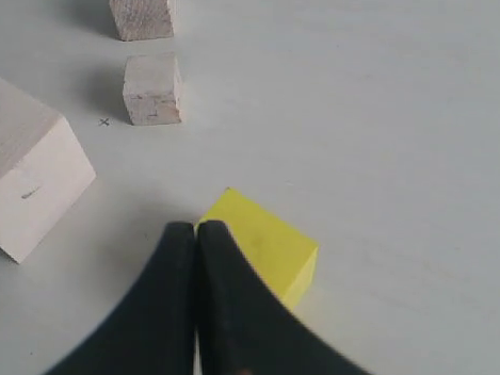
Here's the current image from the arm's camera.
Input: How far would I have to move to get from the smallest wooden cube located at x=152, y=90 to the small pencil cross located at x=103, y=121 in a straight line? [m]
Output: approximately 0.060 m
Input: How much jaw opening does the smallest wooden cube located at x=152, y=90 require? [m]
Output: approximately 0.043 m
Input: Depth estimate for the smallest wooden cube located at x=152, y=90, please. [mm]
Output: approximately 386 mm
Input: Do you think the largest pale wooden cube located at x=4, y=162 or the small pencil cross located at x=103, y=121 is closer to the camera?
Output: the largest pale wooden cube
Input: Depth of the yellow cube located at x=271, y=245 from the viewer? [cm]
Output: approximately 28.1 cm
